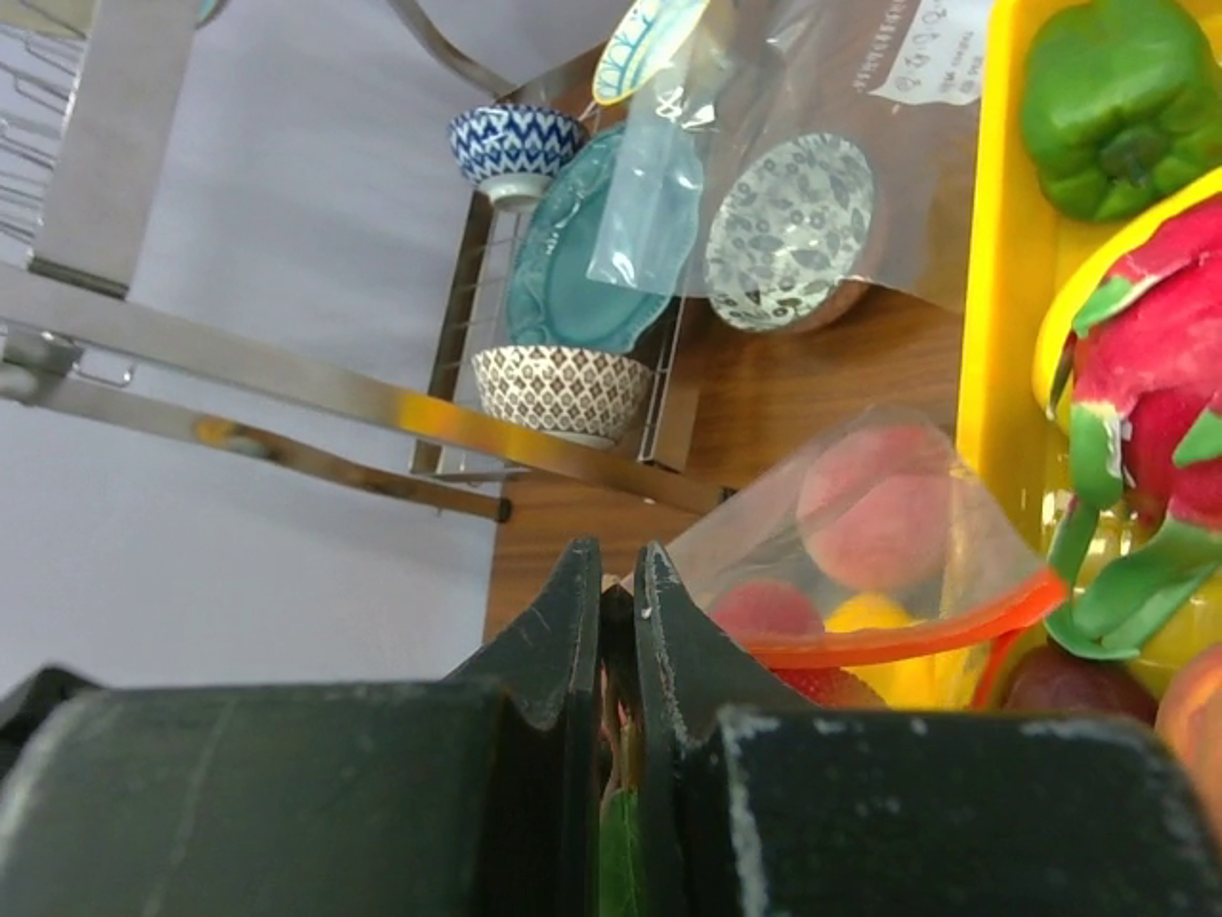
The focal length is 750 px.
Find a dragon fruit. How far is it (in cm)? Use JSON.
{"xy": [1142, 348], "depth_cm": 23.9}
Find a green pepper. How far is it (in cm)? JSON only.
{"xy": [1121, 90], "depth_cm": 28.0}
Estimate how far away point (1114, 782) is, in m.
0.031
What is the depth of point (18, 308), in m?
0.253
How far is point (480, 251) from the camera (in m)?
0.678
